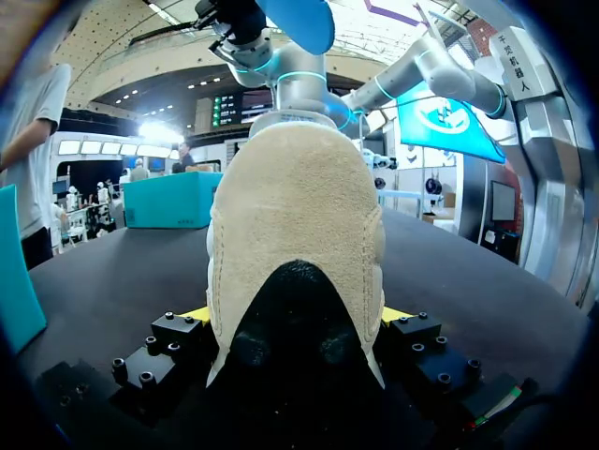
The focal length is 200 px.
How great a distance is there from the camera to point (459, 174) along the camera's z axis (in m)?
1.38

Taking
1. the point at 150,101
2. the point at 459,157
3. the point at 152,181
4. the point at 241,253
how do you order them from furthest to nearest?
the point at 150,101, the point at 459,157, the point at 152,181, the point at 241,253

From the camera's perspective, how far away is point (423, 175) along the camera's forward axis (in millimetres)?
1296

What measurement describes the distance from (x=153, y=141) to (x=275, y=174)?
6.99 meters

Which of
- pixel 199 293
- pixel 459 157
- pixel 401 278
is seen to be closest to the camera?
pixel 199 293

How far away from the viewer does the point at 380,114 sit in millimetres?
4501

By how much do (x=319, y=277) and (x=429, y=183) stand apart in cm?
363.7

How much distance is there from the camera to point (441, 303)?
0.15 m

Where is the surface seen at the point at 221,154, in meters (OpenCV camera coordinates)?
(-2.714, -2.684, 6.324)

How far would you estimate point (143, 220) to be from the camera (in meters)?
0.44

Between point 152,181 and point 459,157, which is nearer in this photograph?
point 152,181

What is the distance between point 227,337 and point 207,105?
763.7 cm

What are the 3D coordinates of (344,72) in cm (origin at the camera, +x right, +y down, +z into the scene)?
(155.4, -516.3, 487.2)

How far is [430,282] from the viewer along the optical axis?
0.621ft

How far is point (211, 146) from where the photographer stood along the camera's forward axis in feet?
20.25

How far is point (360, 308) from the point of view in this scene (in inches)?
2.50

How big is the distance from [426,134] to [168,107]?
281.87 inches

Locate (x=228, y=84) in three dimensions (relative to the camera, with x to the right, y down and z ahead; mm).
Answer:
(-2227, -4685, 4868)

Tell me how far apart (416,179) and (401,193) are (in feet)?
6.70

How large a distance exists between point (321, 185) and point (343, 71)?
283.86 inches

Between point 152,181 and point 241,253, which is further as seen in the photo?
point 152,181

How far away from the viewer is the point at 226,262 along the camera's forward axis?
0.06 meters
